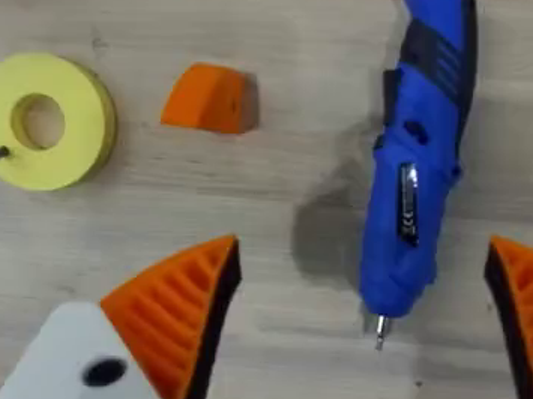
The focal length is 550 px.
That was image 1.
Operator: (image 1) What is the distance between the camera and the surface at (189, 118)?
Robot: It's 290 millimeters away.
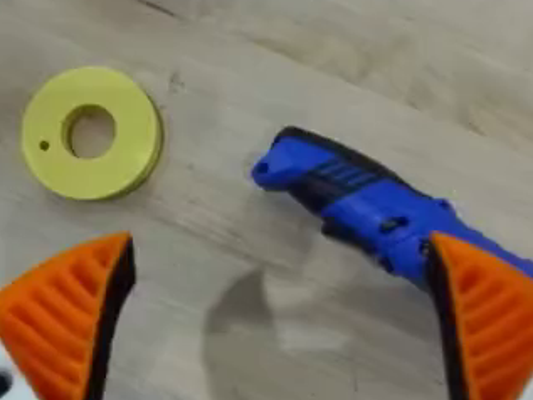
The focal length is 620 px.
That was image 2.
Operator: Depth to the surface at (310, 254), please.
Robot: Around 399 millimeters.
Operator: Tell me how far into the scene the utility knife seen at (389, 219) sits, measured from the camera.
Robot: It's 344 millimeters away.
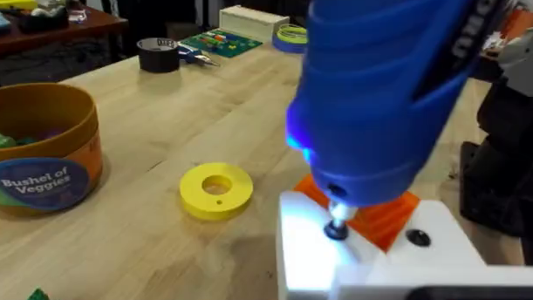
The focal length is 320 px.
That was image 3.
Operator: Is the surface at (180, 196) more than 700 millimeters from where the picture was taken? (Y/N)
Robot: N
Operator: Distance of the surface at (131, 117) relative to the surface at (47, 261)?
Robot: 274 millimeters
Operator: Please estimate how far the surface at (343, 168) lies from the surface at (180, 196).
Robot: ~290 millimeters
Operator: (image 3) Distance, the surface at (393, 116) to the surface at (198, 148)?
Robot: Estimated: 401 millimeters.
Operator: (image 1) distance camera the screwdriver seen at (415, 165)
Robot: Approximately 315 millimeters.
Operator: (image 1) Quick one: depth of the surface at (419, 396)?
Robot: That's 369 millimeters.
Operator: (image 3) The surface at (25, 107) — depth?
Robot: Its depth is about 384 millimeters.
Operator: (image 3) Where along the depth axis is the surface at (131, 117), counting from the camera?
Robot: 524 millimeters from the camera.
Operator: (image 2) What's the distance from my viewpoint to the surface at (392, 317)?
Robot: Approximately 392 millimeters.
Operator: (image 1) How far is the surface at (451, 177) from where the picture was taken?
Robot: Maybe 321 millimeters.
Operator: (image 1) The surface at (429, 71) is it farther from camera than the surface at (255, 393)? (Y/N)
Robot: N
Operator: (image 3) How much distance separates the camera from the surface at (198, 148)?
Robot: 472 millimeters, roughly.
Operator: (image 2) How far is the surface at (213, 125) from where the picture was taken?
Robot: 414 millimeters or so.
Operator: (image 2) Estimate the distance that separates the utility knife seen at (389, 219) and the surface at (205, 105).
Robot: Just about 151 millimeters.
